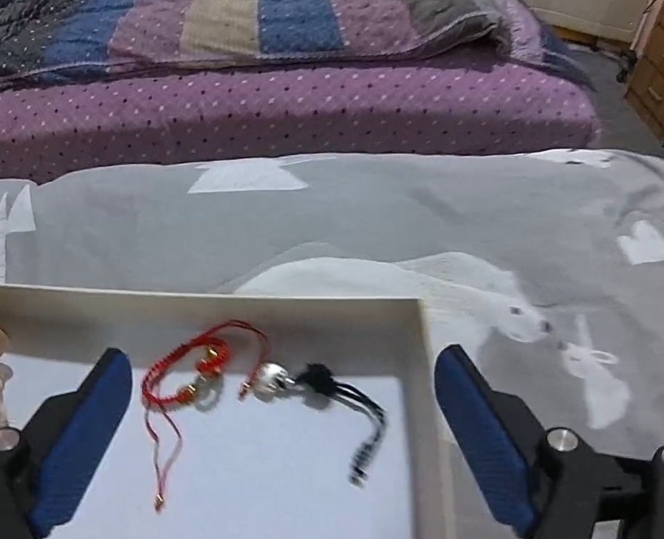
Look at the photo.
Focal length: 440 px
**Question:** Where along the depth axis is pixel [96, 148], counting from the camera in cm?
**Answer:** 74.8

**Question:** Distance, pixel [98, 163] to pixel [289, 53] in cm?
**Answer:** 44.2

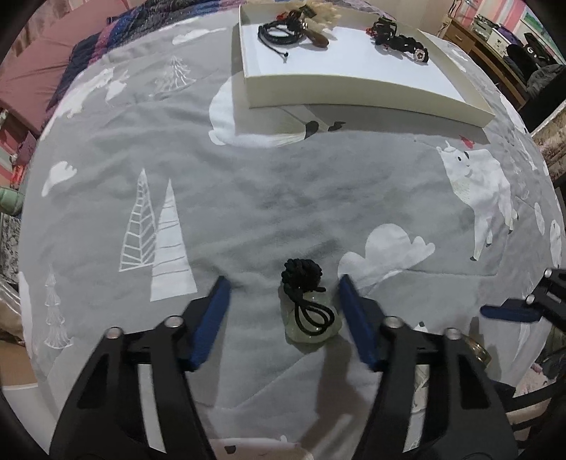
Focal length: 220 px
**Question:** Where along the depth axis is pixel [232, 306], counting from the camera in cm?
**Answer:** 12.1

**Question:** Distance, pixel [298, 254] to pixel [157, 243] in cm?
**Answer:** 9.3

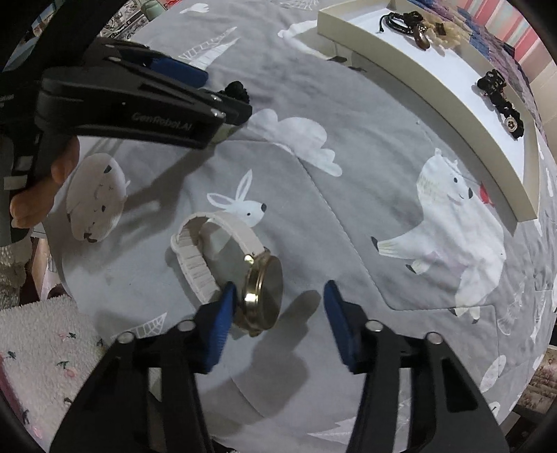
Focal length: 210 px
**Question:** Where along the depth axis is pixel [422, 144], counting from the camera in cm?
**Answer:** 14.5

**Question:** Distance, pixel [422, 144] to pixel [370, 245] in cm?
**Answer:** 10.6

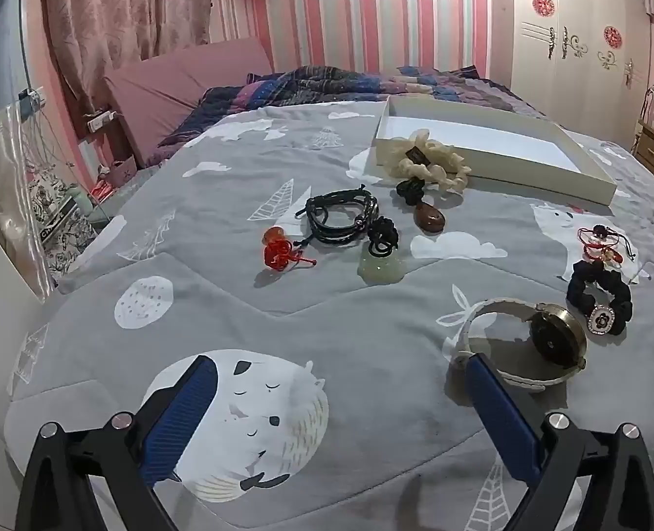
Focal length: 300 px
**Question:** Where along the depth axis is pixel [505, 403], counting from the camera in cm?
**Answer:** 7.3

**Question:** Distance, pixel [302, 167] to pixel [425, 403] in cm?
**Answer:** 28.9

